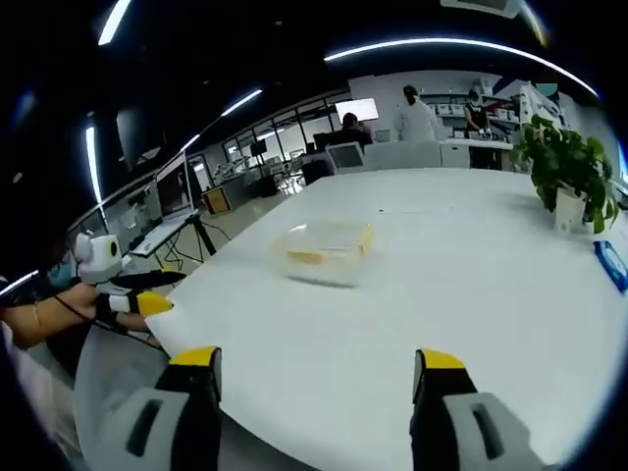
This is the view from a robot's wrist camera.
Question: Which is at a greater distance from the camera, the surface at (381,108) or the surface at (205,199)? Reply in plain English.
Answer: The surface at (205,199) is more distant.

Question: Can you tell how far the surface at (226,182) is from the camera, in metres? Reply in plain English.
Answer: The surface at (226,182) sits about 4.49 m away.

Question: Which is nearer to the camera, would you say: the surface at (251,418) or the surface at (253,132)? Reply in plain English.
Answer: That's the surface at (251,418).

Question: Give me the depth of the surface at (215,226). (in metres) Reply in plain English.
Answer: That's 3.96 m.

